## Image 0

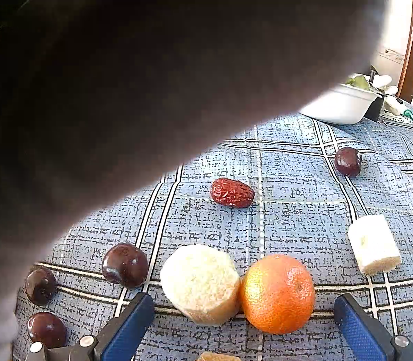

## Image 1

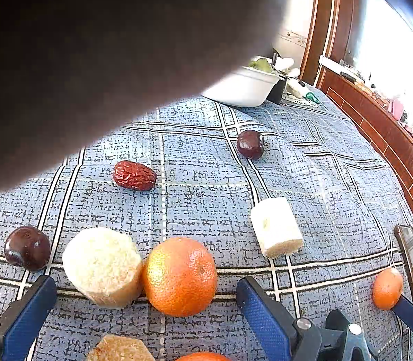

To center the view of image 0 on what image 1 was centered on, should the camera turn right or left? right
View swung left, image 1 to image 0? yes
